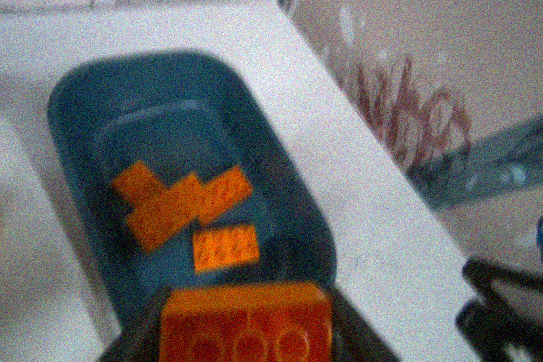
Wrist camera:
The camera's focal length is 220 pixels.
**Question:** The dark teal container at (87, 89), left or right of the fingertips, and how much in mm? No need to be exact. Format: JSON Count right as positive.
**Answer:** {"right_mm": -129}

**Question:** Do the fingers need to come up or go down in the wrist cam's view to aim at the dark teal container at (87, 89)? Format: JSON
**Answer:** {"answer": "up"}

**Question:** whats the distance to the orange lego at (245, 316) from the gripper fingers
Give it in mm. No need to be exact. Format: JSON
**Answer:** {"answer_mm": 18}

